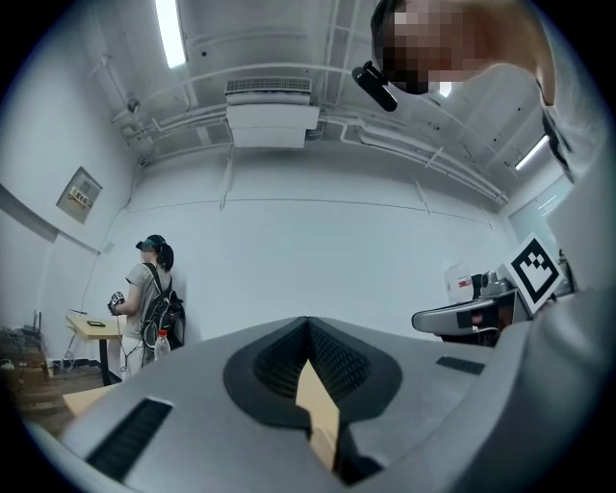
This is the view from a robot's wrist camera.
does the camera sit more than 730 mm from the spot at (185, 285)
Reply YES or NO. YES
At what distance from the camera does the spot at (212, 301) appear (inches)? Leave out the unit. 41.2
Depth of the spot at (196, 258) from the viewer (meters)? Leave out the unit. 1.169
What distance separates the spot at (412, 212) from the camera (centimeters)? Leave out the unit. 169.3
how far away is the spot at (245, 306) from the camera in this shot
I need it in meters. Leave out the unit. 1.071
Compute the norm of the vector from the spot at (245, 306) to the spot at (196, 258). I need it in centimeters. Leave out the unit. 65.9
